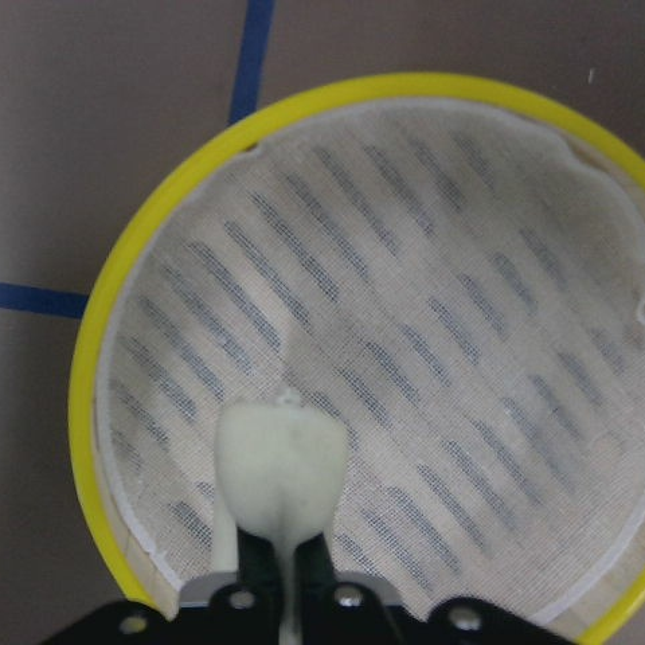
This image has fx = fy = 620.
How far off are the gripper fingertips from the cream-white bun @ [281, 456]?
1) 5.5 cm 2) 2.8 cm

2) 2.8 cm

